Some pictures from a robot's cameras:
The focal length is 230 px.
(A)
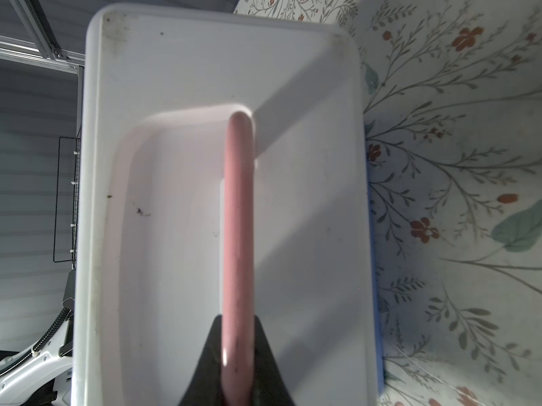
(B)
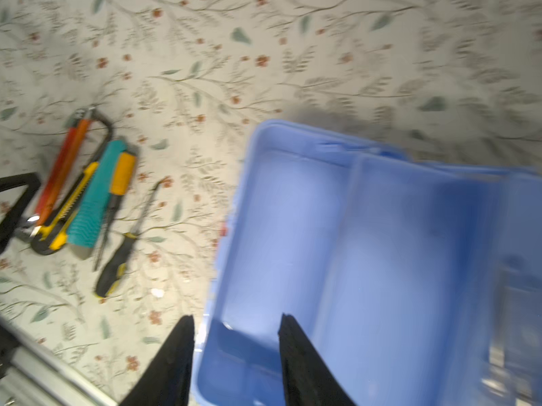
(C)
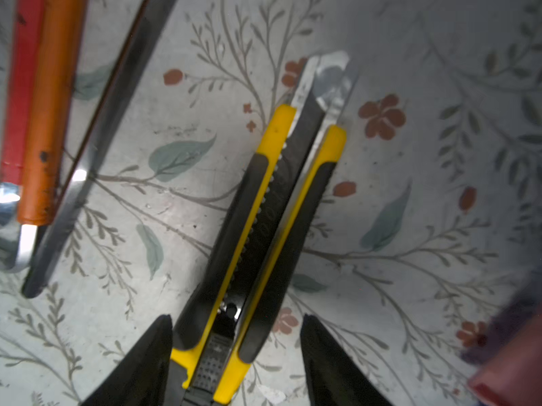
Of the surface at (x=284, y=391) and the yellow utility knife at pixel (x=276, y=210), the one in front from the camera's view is the yellow utility knife at pixel (x=276, y=210).
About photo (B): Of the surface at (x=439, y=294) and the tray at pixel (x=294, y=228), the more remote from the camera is the tray at pixel (x=294, y=228).
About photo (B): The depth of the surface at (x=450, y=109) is 30.8 cm.
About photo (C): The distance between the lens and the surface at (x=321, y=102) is 8.7 cm.
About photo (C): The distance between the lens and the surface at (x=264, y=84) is 9.0 cm.
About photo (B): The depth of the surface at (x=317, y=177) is 29.7 cm.
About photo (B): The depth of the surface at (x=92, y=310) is 28.3 cm.
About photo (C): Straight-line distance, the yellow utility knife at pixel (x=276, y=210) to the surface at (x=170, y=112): 5.8 cm.
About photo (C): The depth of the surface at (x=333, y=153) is 8.7 cm.
